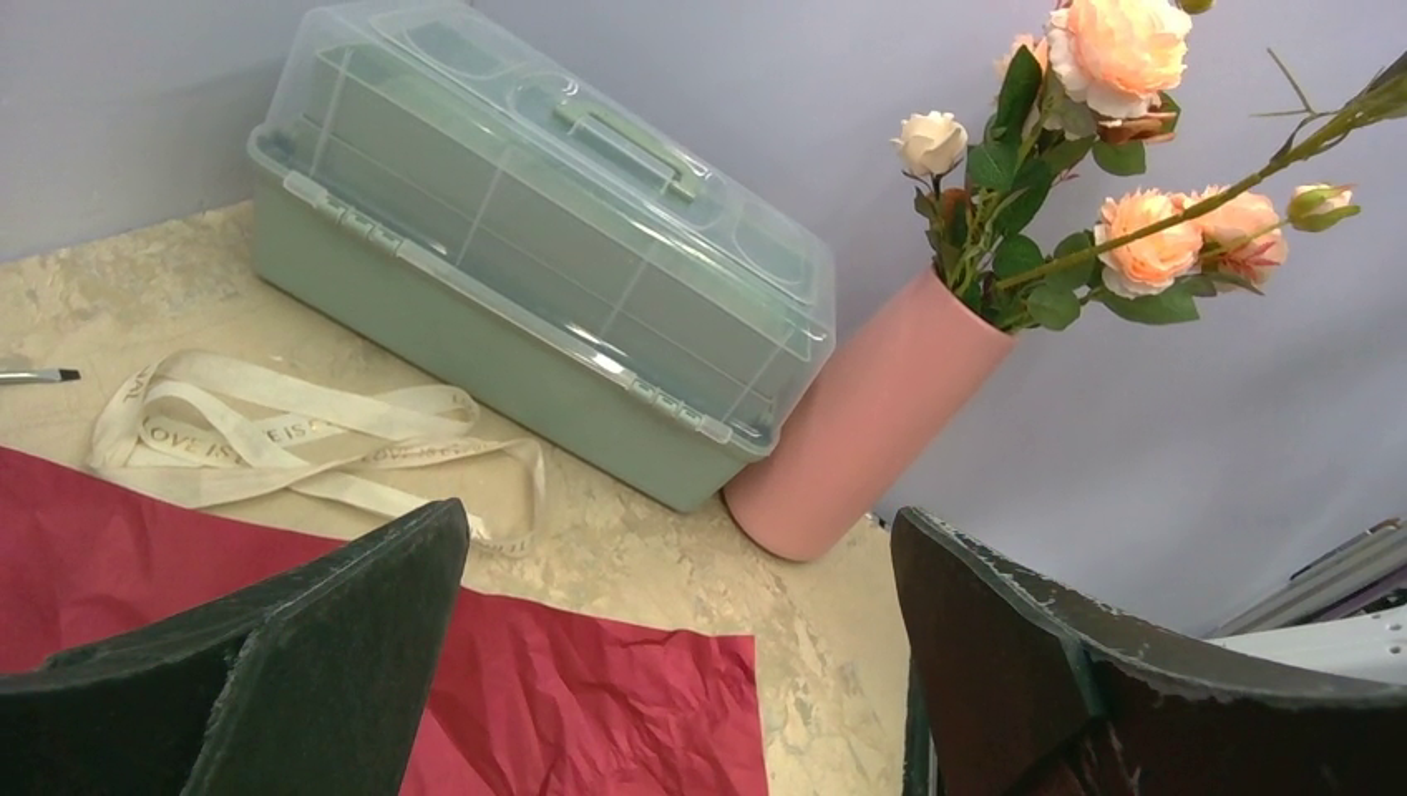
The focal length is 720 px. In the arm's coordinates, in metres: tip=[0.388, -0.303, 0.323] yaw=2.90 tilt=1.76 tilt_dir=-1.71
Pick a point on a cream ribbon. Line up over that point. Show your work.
Cream ribbon: at (193, 465)
Going straight down, the gripper lands: below the picture
Gap right in the picture ≈ -0.179 m
Gap up in the picture ≈ 0.209 m
Picture right, in the arm's axes = (cos(yaw), sin(yaw)) = (cos(2.90), sin(2.90)) = (-0.971, 0.239)
Picture up, in the arm's axes = (-sin(yaw), cos(yaw)) = (-0.239, -0.971)
Move = gap right × picture right + gap up × picture up = -0.179 × (-0.971, 0.239) + 0.209 × (-0.239, -0.971) = (0.124, -0.246) m
Target = tip + move = (0.388, -0.303) + (0.124, -0.246) = (0.512, -0.549) m
Length of the move = √(0.124² + (-0.246)²) = 0.275 m
Lined up to begin with (within 0.02 m)? 0.275 ≥ 0.02, so no
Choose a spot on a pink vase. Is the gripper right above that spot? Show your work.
Pink vase: at (906, 372)
Going straight down, the gripper lands: below the picture
Gap right in the picture ≈ 0.227 m
Gap up in the picture ≈ 0.345 m
Picture right, in the arm's axes = (cos(yaw), sin(yaw)) = (cos(2.90), sin(2.90)) = (-0.971, 0.239)
Picture up, in the arm's axes = (-sin(yaw), cos(yaw)) = (-0.239, -0.971)
Move = gap right × picture right + gap up × picture up = 0.227 × (-0.971, 0.239) + 0.345 × (-0.239, -0.971) = (-0.303, -0.281) m
Target = tip + move = (0.388, -0.303) + (-0.303, -0.281) = (0.085, -0.584) m
Length of the move = √((-0.303)² + (-0.281)²) = 0.413 m
Lined up (within 0.02 m)? 0.413 ≥ 0.02, so no
